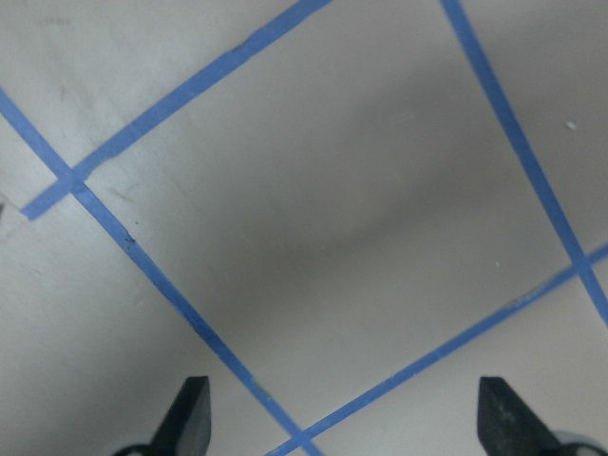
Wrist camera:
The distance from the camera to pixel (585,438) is 35.1 cm.
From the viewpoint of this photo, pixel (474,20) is 25.6 cm away.
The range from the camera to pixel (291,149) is 27.1 cm.
